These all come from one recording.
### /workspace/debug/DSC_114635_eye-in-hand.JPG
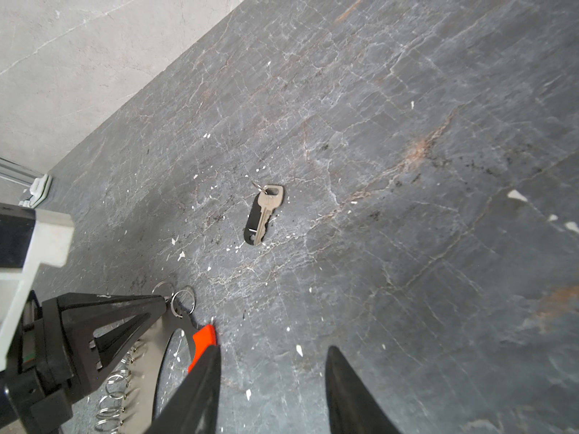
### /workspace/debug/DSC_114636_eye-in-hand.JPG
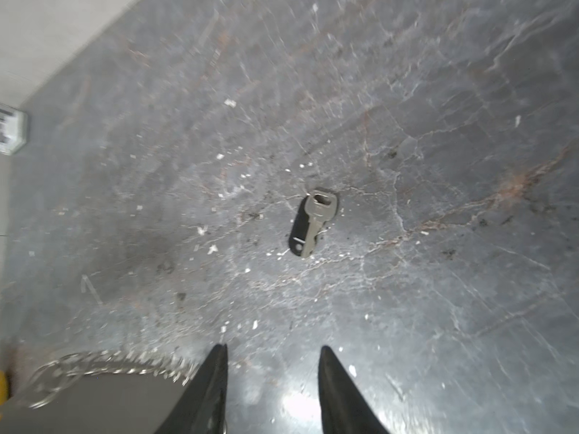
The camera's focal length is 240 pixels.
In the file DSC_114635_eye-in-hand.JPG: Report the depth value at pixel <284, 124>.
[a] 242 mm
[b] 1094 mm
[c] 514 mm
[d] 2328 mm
a
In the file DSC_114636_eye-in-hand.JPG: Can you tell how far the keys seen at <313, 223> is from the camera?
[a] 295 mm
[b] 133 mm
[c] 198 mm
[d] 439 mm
c
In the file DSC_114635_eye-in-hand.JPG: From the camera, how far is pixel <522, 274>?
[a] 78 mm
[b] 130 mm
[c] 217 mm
b
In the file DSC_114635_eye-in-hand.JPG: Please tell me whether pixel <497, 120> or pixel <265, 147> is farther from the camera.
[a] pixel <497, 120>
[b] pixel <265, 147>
b
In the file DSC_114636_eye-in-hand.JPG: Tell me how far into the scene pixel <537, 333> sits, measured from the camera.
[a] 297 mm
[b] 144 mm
b
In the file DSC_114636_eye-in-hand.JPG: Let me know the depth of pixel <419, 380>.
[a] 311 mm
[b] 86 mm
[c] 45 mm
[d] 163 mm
d
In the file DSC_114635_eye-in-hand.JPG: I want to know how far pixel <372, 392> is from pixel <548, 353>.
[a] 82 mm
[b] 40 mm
a
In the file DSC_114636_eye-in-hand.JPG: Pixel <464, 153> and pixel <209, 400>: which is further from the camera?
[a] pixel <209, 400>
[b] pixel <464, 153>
b
